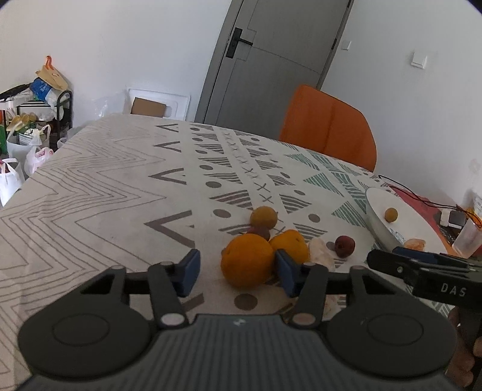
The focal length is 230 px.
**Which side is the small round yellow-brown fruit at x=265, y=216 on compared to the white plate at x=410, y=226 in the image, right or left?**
left

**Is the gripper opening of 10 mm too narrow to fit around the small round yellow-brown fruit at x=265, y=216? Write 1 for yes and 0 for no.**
1

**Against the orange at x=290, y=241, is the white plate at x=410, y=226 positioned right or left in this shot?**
right

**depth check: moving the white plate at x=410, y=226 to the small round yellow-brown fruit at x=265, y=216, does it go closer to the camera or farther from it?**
closer

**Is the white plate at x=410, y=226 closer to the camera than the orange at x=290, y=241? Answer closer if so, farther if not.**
farther

